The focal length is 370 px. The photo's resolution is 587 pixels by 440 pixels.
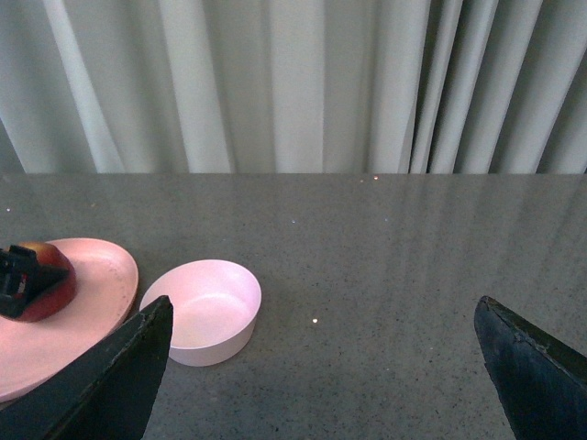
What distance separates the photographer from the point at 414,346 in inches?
14.92

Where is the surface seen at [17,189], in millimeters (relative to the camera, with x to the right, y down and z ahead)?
(-515, -65, 675)

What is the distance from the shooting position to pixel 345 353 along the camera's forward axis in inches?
14.62

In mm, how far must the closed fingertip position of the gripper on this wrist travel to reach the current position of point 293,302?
338

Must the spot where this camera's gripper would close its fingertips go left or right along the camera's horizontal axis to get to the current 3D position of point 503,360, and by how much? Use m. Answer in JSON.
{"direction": "right", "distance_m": 0.043}

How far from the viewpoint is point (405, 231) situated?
1.829ft

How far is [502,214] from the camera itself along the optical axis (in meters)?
0.598

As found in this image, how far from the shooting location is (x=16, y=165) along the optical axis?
0.743 meters

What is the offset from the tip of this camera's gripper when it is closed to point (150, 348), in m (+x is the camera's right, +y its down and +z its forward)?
(-0.042, 0.007, -0.014)

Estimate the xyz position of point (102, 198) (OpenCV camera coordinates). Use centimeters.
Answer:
(-34.0, -4.6, 64.4)

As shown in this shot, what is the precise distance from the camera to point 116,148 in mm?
707

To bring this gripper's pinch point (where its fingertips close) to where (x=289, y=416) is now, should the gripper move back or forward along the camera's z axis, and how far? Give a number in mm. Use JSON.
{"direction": "forward", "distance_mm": 217}

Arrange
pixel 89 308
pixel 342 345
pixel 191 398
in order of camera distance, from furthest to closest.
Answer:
pixel 89 308
pixel 342 345
pixel 191 398

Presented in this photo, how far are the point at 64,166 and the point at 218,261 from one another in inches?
21.43

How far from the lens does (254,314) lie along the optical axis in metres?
0.362

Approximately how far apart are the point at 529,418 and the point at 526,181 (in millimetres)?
746

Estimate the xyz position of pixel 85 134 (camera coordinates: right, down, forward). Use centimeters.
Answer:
(-40.4, -17.5, 70.3)

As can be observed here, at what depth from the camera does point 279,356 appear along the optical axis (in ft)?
1.213

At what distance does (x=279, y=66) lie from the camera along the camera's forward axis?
620 millimetres

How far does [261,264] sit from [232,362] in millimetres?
154

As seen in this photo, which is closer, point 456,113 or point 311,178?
point 456,113

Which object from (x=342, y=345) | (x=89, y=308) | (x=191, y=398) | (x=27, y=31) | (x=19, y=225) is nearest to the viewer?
(x=191, y=398)

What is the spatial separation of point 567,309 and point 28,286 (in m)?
0.593

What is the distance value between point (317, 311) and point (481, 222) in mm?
330

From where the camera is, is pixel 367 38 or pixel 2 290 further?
pixel 367 38

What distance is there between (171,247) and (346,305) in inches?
10.36

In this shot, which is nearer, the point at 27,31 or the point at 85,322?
the point at 85,322
